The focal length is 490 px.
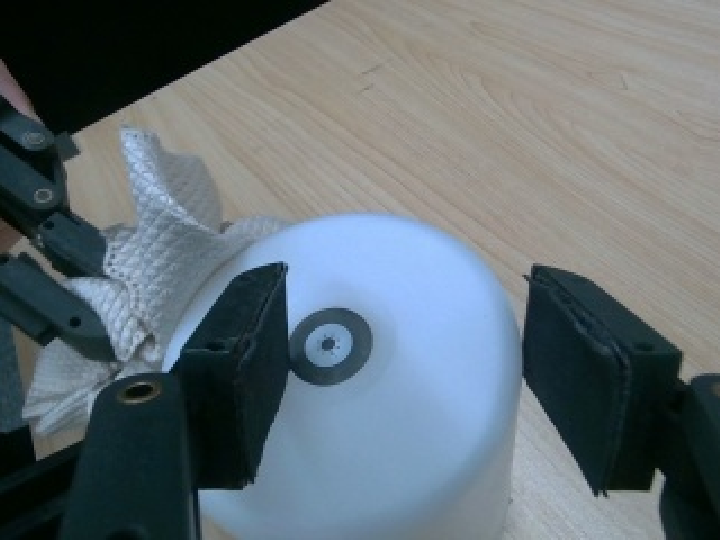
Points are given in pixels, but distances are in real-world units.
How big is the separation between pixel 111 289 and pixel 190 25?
21.99 inches

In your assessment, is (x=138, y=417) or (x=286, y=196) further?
(x=286, y=196)

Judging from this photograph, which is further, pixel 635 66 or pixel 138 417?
pixel 635 66

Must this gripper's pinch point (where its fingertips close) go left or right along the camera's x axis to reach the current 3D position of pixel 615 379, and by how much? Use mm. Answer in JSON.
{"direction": "right", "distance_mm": 26}

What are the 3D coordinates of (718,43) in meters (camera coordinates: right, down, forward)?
(0.246, -0.155, 0.330)

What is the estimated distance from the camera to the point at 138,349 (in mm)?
135

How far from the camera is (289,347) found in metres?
0.092

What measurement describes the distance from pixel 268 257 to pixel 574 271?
0.605 feet

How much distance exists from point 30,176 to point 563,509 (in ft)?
0.703

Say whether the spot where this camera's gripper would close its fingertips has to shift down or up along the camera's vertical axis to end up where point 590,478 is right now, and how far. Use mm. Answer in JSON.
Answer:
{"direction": "down", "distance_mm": 26}

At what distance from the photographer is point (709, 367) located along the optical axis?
20.1 centimetres

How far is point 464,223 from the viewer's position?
0.279 meters

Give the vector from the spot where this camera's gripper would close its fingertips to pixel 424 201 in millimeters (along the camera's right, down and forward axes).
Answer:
(29, -48, 185)

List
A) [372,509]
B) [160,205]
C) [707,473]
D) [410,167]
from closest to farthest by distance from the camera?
[707,473] → [372,509] → [160,205] → [410,167]

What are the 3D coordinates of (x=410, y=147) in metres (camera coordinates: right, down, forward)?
(0.034, -0.083, 0.332)

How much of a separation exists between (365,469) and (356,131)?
29.6cm

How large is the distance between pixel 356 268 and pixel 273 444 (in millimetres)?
51

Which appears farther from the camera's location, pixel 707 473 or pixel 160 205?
pixel 160 205

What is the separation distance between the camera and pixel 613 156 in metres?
0.287

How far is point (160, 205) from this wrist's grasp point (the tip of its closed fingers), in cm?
7.9

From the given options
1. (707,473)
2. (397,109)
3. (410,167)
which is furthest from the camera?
(397,109)

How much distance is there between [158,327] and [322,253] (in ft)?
0.172

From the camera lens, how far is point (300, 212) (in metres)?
0.315

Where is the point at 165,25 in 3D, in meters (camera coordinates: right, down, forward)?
(-0.230, -0.288, 0.576)

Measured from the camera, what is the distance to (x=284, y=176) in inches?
13.46

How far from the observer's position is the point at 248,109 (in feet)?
1.335

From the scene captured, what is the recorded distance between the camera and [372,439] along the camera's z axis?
97 millimetres
